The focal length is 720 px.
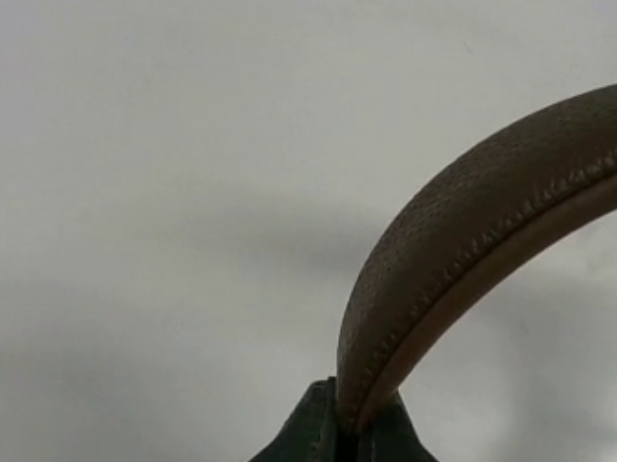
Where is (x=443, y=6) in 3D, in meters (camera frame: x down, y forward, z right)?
(-0.108, 0.353, 0.066)

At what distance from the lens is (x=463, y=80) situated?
343 mm

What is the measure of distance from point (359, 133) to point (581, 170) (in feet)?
0.78

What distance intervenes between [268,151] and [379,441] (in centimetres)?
24.6

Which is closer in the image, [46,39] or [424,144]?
[424,144]

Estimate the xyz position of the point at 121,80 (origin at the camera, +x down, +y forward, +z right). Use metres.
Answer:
(-0.069, 0.353, -0.086)

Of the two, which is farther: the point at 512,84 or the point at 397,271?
the point at 512,84

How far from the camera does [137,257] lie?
0.33 meters

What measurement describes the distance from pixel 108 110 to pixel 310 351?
147 mm

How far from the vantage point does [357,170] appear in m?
0.34

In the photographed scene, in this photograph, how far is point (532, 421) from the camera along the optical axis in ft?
0.99

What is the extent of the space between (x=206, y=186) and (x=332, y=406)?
0.23 m

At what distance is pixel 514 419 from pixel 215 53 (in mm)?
219

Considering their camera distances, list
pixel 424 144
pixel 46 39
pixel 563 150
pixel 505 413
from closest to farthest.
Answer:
pixel 563 150
pixel 505 413
pixel 424 144
pixel 46 39

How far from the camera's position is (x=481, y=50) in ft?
1.14

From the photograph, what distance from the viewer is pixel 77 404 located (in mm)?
316

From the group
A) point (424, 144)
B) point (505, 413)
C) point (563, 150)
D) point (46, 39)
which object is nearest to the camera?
point (563, 150)

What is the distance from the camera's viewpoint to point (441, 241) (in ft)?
0.37

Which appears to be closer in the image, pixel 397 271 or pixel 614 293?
pixel 397 271

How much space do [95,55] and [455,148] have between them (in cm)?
17.4

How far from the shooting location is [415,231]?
0.394 ft

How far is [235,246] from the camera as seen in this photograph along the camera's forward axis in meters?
0.33

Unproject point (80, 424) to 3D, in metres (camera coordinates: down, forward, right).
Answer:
(0.084, 0.313, -0.098)
